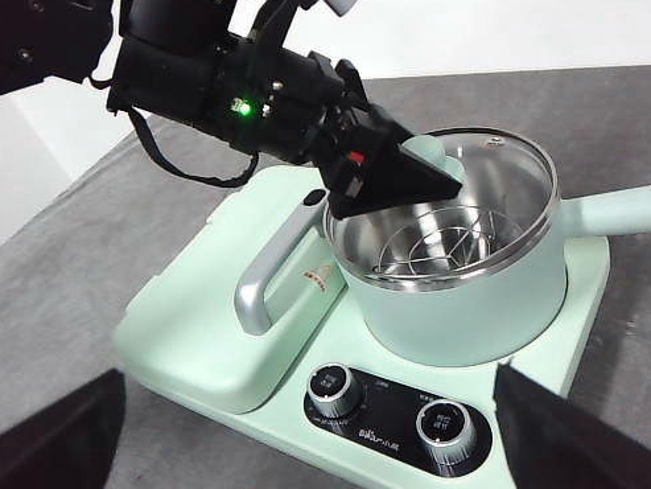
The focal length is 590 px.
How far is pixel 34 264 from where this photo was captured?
0.81 meters

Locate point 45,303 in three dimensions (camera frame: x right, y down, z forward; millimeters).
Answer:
(-346, 73, 729)

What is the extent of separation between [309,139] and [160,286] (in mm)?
252

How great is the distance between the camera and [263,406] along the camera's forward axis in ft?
1.44

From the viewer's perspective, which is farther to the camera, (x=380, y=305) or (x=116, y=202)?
(x=116, y=202)

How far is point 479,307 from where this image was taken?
368mm

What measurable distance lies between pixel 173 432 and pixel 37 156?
1201 mm

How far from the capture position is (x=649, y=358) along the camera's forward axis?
1.407ft

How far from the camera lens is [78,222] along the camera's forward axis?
33.64 inches

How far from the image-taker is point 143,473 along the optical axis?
1.625 feet

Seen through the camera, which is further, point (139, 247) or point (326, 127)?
point (139, 247)

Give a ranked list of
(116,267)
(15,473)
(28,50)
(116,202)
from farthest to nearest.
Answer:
(116,202)
(116,267)
(28,50)
(15,473)

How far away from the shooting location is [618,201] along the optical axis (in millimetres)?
384

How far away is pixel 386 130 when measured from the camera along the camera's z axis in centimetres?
35.7

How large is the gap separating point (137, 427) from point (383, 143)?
1.154 feet

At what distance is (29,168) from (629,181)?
1.38 metres

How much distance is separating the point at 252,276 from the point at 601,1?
515 millimetres

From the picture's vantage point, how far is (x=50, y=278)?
30.21 inches

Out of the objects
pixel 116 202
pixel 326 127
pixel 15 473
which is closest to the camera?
pixel 15 473

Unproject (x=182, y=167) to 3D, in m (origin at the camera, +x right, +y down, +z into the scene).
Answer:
(-0.211, -0.115, 0.877)

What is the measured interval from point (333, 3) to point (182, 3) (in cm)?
8.2

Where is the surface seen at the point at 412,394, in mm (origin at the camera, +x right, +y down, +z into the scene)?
(59, 101, 403)

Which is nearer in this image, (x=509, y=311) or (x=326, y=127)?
(x=326, y=127)
